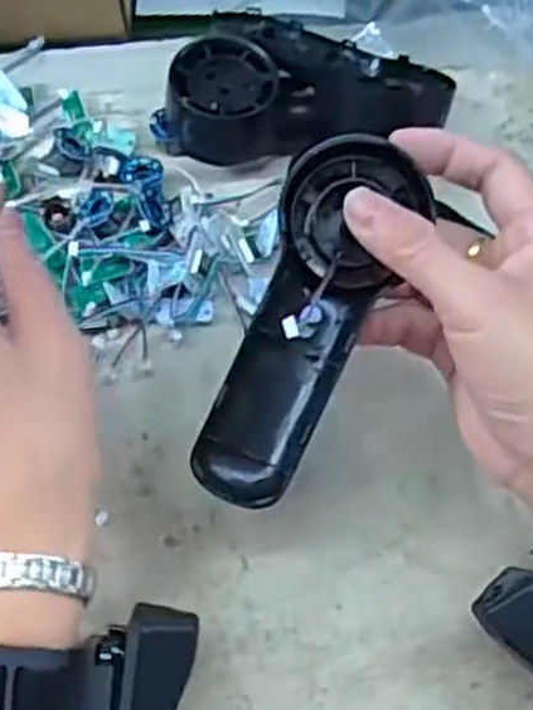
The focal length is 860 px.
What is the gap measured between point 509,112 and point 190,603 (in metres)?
0.331

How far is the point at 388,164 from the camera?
359 millimetres

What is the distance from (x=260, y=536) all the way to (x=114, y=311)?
0.135 metres

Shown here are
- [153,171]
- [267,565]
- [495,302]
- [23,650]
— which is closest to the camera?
[23,650]

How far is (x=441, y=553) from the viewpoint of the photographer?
38.3cm

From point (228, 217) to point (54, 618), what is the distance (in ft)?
0.785

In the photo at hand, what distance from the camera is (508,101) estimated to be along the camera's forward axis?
522 millimetres

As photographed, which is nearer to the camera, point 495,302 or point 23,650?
point 23,650

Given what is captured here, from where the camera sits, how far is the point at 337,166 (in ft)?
1.194

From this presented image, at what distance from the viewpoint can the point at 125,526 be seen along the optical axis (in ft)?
1.289

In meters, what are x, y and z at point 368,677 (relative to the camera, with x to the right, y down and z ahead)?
(0.044, 0.140, 0.358)

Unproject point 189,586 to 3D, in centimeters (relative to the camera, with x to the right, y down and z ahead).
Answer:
(-3.5, 10.4, 37.8)

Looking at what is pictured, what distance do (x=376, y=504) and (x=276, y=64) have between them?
23.8 cm

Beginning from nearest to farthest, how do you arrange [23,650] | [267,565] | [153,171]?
[23,650]
[267,565]
[153,171]

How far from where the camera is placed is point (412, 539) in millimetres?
389

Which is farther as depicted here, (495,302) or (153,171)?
(153,171)

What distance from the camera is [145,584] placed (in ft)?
1.239

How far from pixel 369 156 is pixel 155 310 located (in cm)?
13.7

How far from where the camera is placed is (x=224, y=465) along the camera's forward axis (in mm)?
357

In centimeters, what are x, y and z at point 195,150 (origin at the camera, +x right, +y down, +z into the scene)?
(-3.8, -10.6, 48.8)

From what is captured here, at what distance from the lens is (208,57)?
1.595 feet

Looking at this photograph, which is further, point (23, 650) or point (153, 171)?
point (153, 171)

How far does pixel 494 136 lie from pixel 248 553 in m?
0.280
